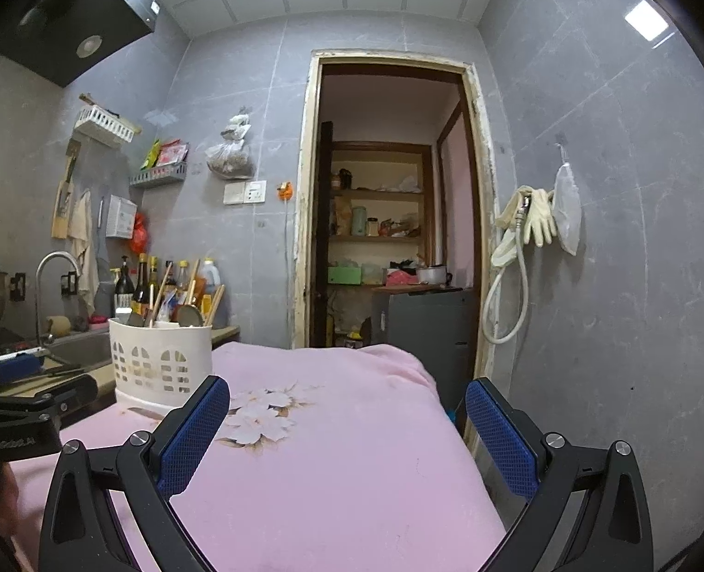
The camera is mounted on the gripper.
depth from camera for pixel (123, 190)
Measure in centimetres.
84.8 cm
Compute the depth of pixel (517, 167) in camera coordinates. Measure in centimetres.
93.8 cm
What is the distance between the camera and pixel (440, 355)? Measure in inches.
53.7 in
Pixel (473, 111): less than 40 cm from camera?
no
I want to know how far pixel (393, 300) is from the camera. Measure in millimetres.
1342 mm
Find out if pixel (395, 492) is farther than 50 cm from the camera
no
